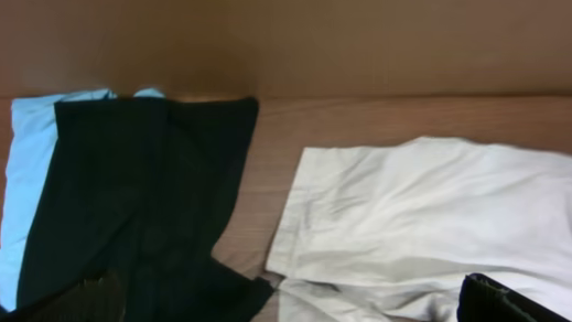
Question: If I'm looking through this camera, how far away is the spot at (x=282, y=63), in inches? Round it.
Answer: ~20 inches

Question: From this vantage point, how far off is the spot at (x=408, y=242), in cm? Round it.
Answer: ~52 centimeters

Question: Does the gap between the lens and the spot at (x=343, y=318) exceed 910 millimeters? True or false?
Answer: false

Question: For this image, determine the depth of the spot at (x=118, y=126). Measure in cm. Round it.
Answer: ~54 centimeters

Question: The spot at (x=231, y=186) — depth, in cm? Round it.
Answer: ~53 centimeters

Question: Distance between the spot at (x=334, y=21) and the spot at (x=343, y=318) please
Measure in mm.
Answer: ~379 millimeters

